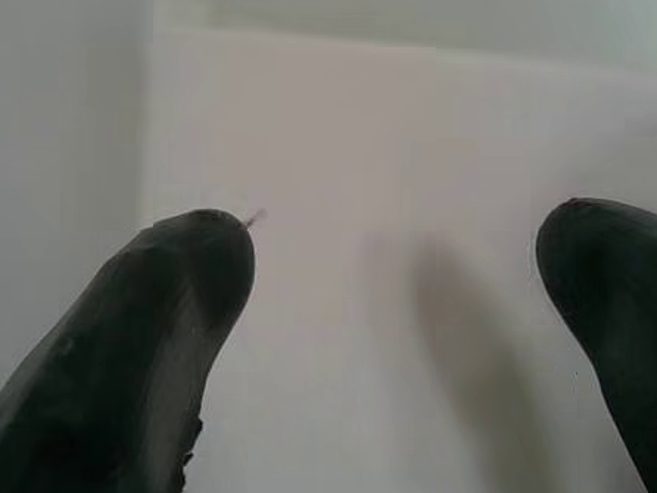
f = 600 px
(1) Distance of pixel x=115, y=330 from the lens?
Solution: Depth: 6.4 cm.
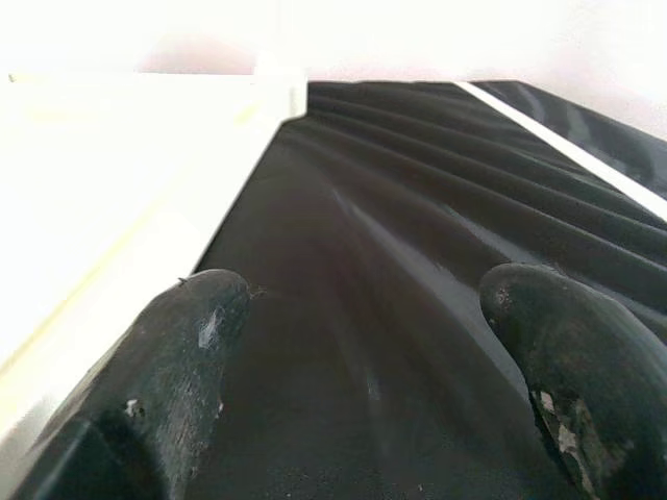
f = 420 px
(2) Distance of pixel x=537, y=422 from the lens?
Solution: Depth: 8.3 cm.
